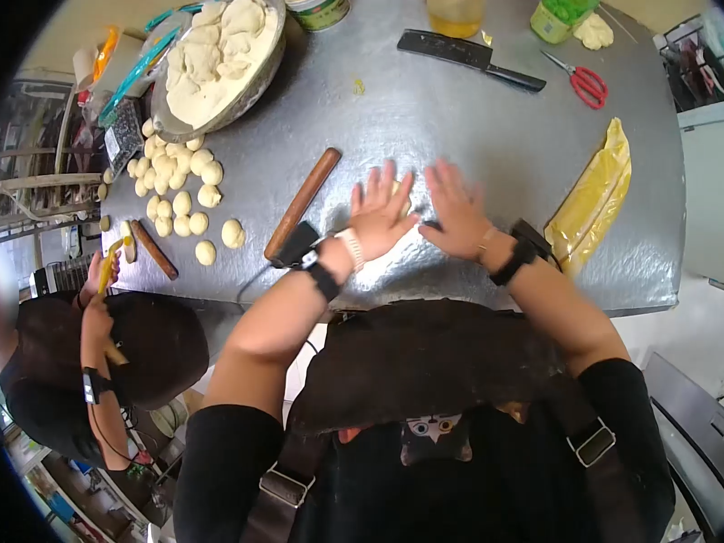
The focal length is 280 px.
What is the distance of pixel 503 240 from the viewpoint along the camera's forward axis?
0.335m

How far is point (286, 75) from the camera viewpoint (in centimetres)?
44.0

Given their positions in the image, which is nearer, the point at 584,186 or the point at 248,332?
the point at 248,332

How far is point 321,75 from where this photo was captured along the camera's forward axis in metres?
0.428

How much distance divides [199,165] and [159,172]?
5.89 inches

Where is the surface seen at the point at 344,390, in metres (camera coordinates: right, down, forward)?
(-0.015, 0.094, 0.207)

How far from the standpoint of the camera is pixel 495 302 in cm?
46.3

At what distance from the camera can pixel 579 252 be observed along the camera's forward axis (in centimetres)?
37.2

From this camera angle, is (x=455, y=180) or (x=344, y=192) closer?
(x=455, y=180)

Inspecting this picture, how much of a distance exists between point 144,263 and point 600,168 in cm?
113.3

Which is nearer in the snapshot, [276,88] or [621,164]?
[621,164]

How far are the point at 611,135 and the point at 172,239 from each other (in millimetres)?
1015

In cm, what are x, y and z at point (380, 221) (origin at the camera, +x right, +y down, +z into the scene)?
(2.6, -7.0, 38.7)

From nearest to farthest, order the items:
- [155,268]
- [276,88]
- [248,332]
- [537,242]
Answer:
[248,332] → [537,242] → [276,88] → [155,268]

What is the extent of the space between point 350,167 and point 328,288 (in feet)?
0.719

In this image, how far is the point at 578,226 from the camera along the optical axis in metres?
0.362

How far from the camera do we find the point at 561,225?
377 mm

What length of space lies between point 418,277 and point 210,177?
470 mm

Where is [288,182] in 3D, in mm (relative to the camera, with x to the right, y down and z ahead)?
(-139, -165, 490)

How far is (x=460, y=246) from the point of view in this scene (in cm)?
37.0

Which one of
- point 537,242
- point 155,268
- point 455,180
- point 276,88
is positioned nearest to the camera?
point 537,242

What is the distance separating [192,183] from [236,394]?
50.5 centimetres

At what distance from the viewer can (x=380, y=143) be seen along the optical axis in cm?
43.9
